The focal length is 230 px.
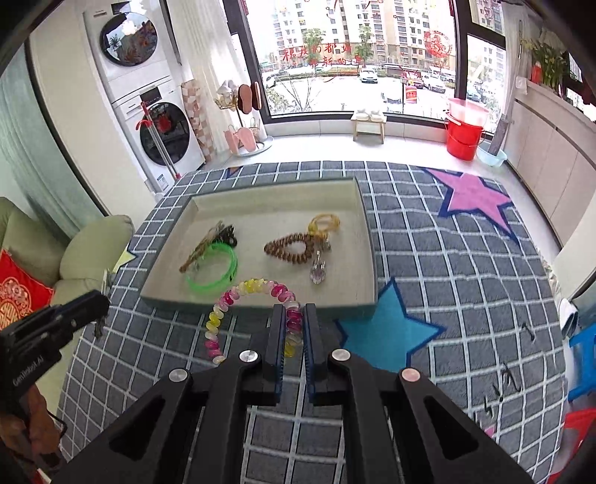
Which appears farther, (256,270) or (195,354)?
(256,270)

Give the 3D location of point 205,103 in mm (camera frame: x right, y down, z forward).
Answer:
(-706, -1235, 1480)

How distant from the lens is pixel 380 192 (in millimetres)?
343

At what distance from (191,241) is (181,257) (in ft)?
0.107

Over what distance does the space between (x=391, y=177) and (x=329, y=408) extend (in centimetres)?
36.8

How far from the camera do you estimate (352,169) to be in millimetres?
396

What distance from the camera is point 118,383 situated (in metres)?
0.203

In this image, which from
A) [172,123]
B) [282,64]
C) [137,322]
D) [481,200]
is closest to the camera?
[137,322]

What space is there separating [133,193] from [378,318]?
117.3 centimetres

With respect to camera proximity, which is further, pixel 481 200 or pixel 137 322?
pixel 481 200

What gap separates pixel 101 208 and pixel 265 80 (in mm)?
1672

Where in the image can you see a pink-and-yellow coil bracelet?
[245,288]

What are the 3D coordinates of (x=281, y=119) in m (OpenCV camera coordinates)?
(-0.094, -1.218, 1.813)

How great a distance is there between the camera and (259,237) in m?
0.320

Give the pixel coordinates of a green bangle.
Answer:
(214, 273)

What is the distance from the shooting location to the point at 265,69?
4.861 ft

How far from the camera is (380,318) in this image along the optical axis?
0.722ft

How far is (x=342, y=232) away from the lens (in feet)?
0.986

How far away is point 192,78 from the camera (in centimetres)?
134.4
